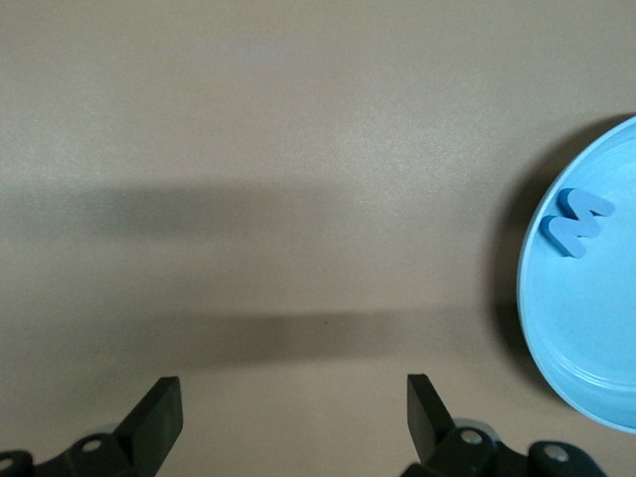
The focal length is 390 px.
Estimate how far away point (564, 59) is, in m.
0.223
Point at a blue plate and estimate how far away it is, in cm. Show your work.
Position in the image: (577, 265)
Opposite edges: (576, 157), (576, 408)
Apparent size = 408 - 157 = 251 px
Real size ≈ 14.7 cm
Depth = focal length · real size / apparent size = 390 · 14.7 / 251 = 22.8 cm
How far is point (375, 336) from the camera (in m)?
0.242
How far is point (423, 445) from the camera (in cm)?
12.4
